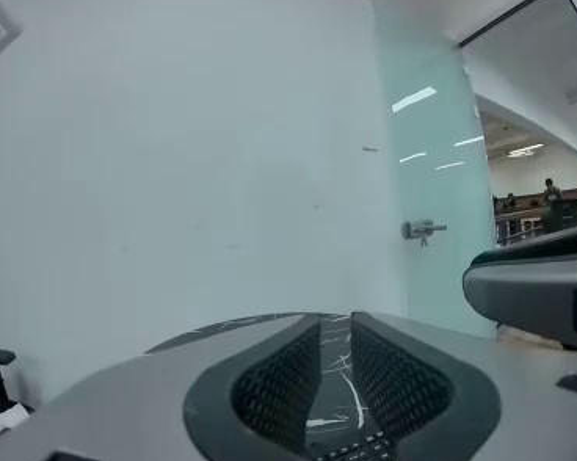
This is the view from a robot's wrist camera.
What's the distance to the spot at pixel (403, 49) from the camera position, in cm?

108.1 centimeters

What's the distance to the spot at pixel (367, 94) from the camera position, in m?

1.034 meters

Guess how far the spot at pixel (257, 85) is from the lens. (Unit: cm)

91.6 centimeters

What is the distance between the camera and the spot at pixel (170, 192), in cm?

86.0 centimeters

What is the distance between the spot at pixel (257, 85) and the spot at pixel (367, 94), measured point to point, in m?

0.554 meters

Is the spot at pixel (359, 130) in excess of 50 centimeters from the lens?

yes

